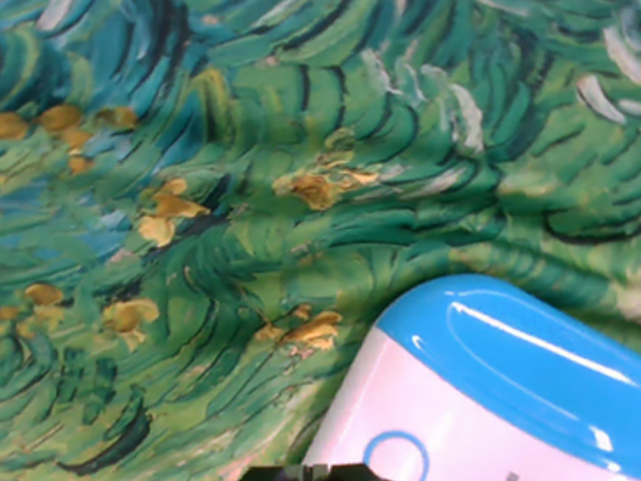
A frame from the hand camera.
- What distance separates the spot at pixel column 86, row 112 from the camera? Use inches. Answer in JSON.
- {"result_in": 12.2}
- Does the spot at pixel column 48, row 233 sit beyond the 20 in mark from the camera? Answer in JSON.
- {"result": false}
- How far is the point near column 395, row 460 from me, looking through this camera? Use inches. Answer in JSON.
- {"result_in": 12.2}
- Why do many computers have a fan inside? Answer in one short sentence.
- The fan moves air to carry heat away from the parts.
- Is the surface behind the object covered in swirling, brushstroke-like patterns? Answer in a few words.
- Yes, mostly green swirls.
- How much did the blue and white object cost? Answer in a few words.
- Can't tell from the photo.
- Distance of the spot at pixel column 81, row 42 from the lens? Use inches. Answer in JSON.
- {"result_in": 12.3}
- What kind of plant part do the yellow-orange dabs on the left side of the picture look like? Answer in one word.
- Flowers
